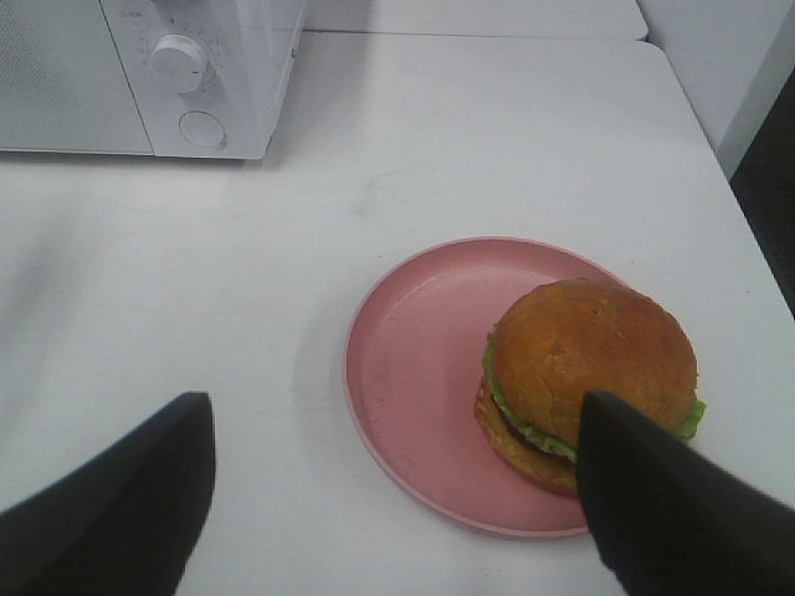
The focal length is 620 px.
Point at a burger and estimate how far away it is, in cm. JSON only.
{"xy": [585, 355], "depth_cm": 29.9}
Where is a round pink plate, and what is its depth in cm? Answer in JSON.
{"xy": [410, 361], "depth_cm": 40.8}
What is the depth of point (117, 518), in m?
0.079
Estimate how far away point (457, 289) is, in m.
0.445
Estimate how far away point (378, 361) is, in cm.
40.6
